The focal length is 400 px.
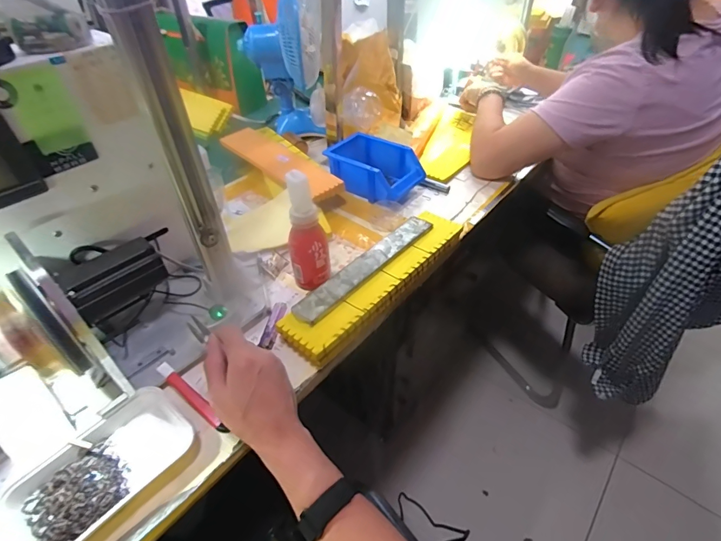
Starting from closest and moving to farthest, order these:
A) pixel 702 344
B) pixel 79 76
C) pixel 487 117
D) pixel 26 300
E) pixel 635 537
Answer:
pixel 26 300 < pixel 79 76 < pixel 487 117 < pixel 635 537 < pixel 702 344

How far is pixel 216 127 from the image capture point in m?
1.196

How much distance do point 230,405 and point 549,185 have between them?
3.013ft

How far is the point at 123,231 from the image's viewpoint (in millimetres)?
580

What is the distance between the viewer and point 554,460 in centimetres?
119.3

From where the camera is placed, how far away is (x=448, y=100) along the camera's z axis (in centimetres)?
123.2

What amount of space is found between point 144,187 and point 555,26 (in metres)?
1.466

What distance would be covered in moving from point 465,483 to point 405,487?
18.5cm

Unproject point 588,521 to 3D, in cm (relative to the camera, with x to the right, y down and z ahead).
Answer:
(60.8, 67.0, 107.8)

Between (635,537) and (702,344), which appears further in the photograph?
(702,344)

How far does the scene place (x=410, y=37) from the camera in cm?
127.7

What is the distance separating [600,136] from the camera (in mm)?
776

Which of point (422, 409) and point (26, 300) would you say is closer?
point (26, 300)

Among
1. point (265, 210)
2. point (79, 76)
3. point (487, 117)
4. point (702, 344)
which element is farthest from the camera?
point (702, 344)

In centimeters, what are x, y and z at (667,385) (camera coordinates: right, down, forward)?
(100.1, 37.5, 131.7)

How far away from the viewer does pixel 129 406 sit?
19.17 inches

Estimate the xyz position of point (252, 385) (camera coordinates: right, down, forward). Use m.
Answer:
(-0.117, 0.125, 0.437)

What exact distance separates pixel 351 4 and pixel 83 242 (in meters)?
1.547

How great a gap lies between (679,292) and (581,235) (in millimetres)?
244

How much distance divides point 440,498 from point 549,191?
2.813ft

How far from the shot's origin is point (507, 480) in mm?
1165

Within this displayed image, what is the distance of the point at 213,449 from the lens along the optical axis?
0.459m

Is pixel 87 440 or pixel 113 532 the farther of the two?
pixel 87 440
